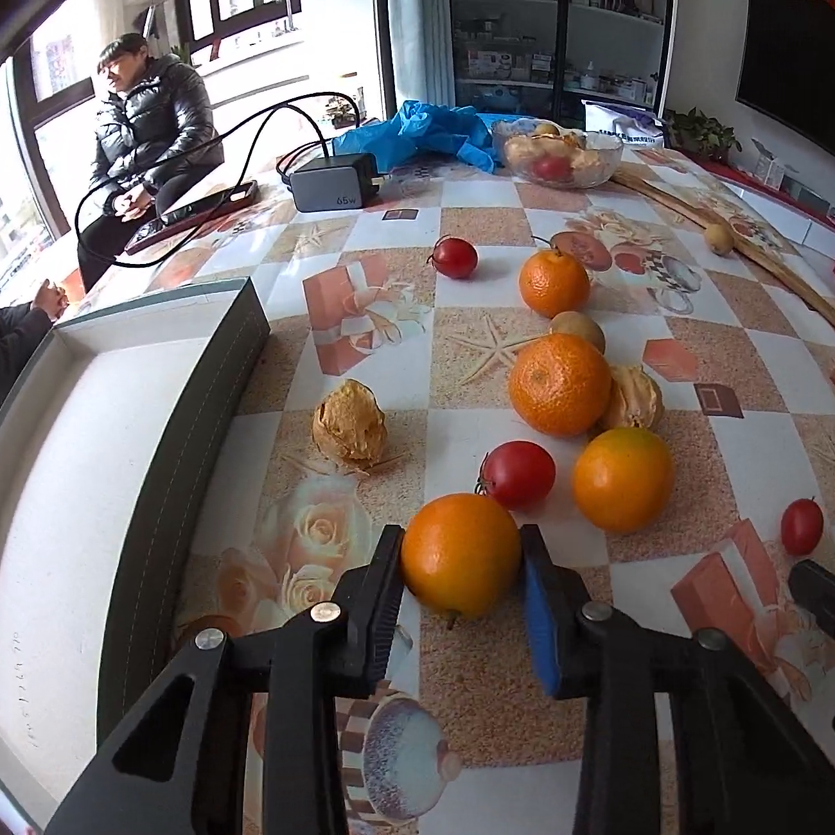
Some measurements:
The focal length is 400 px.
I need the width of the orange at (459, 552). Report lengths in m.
0.034m
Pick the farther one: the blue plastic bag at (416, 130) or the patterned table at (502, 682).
the blue plastic bag
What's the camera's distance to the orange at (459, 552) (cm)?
9.6cm
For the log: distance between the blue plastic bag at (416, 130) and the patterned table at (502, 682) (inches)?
16.0in
